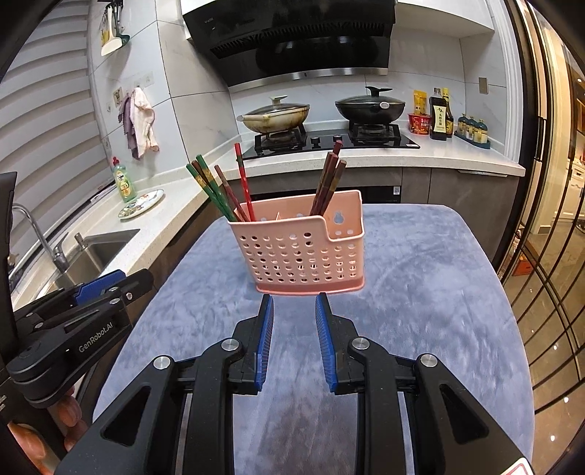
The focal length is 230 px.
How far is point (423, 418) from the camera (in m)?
0.047
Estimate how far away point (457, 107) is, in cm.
92.0
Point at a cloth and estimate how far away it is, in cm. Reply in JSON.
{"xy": [141, 109], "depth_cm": 63.3}
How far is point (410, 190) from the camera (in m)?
0.767
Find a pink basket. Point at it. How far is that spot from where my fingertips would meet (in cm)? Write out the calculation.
Where the fingertips would meet: at (296, 308), depth ≈ 12.9 cm
Pink basket: at (295, 253), depth ≈ 31.9 cm
Ahead = object depth − fingertip depth = 31.9 − 12.9 = 19.0 cm
Right of the fingertips ≈ 0.1 cm
Down from the fingertips ≈ -2.6 cm
Distance = √(ahead² + right² + down²) = √(19.0² + 0.1² + (-2.6)²) = 19.2 cm
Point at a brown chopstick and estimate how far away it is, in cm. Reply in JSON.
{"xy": [340, 168], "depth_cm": 23.0}
